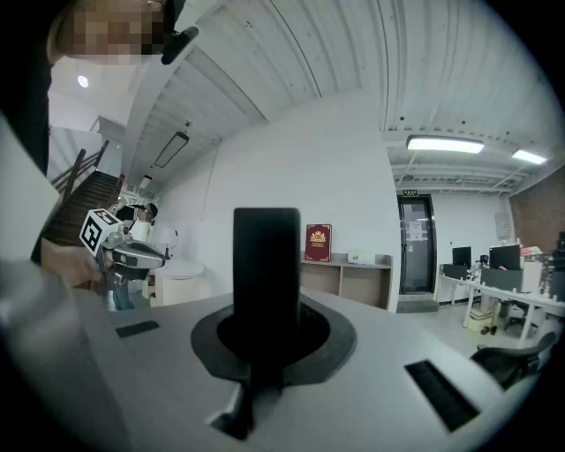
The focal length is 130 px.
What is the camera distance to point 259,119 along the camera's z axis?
4.890ft

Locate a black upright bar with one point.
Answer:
(266, 274)

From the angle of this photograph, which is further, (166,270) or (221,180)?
(221,180)

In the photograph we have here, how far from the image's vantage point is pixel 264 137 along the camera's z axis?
134.7 cm

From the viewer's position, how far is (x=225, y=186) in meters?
1.491

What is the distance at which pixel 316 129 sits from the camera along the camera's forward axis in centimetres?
103.9

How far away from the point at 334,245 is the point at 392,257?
1.135 ft

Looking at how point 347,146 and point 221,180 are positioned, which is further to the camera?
point 221,180

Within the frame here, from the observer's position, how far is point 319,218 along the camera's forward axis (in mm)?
888

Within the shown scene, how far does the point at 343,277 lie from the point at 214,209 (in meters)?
1.488

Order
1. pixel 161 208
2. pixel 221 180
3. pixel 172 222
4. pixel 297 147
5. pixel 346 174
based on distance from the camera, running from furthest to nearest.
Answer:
pixel 161 208
pixel 172 222
pixel 221 180
pixel 297 147
pixel 346 174

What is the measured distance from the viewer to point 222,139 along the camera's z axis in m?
1.857

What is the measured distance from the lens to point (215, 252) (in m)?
1.355

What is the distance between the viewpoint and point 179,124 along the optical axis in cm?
142.1

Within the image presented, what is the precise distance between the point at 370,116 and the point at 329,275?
4.332 feet

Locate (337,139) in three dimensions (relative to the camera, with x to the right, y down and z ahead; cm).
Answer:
(46.3, -66.9, 92.6)

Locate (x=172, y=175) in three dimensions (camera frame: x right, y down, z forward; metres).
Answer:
(-2.909, -1.256, 2.908)

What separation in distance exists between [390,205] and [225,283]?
151.6 centimetres
